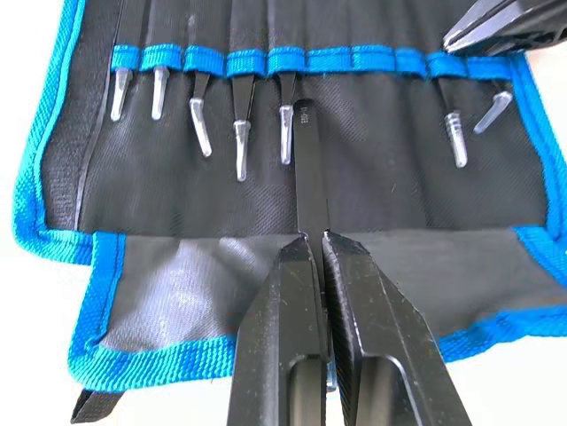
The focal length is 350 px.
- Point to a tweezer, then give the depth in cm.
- [310, 169], 11.9 centimetres
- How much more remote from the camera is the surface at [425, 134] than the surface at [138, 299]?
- 3.8 centimetres
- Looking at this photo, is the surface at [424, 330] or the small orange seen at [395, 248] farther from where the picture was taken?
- I don't see any small orange in this image.
